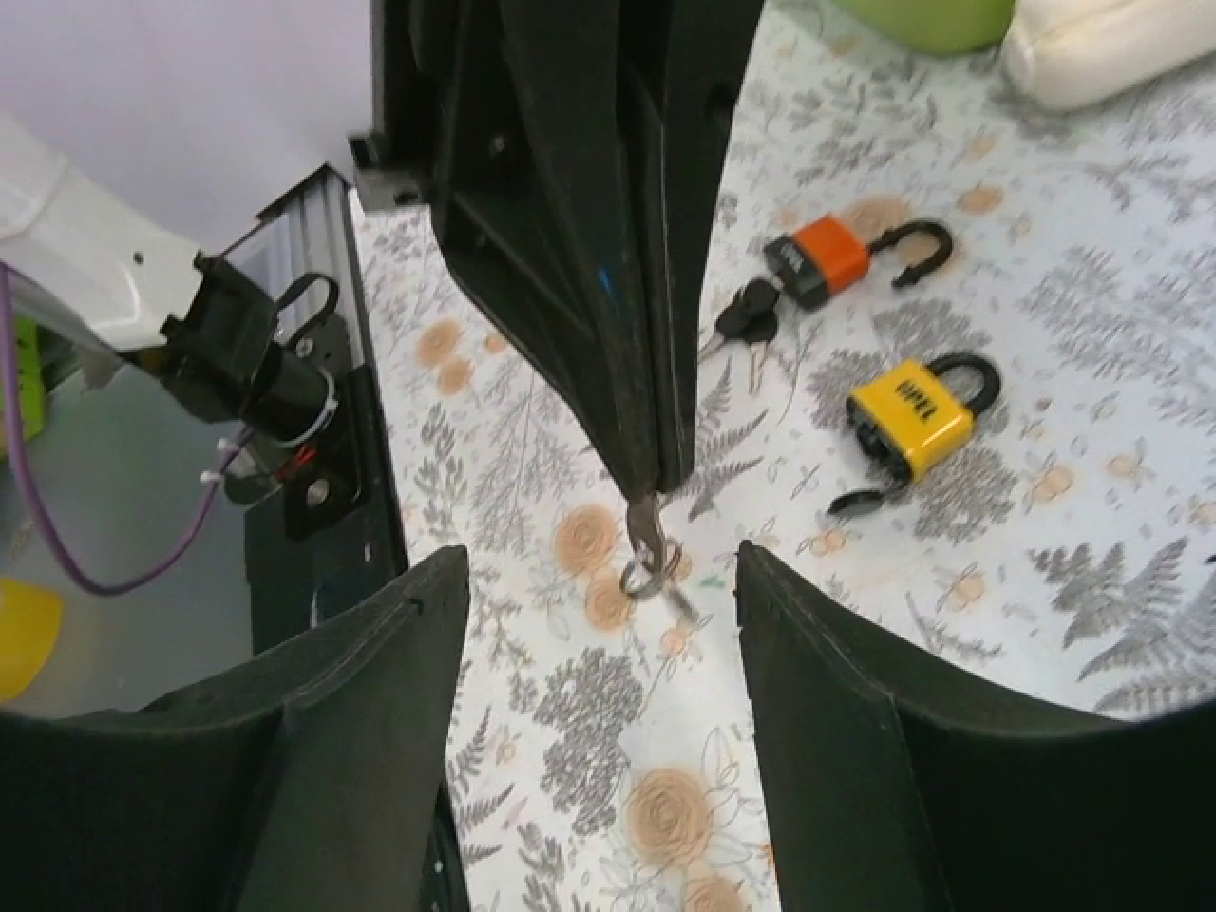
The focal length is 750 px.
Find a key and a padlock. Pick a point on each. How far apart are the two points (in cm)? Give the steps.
Key: at (762, 331), depth ≈ 41.3 cm
Padlock: at (909, 422), depth ≈ 32.6 cm
Difference in the image plane ≈ 7.2 cm
Depth difference = 41.3 − 32.6 = 8.7 cm
Distance = √(difference in the image plane² + depth difference²) = √(7.2² + 8.7²) = 11.3 cm
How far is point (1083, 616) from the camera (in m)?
0.29
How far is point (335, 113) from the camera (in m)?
0.69
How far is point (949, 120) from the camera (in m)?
0.42
